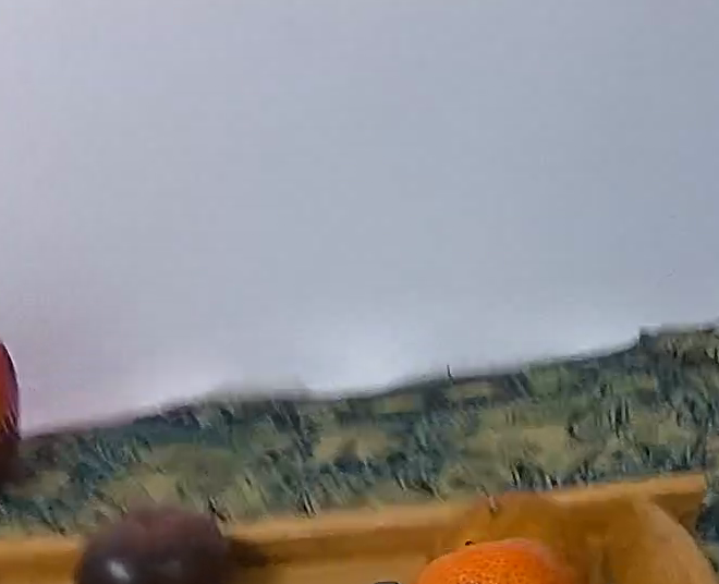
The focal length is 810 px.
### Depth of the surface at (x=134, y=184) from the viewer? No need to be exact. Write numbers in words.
sixty-five centimetres

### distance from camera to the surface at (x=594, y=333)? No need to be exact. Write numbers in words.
sixty centimetres

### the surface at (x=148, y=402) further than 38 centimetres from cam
yes

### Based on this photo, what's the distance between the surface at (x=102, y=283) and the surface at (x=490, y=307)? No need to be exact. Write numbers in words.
thirty-three centimetres

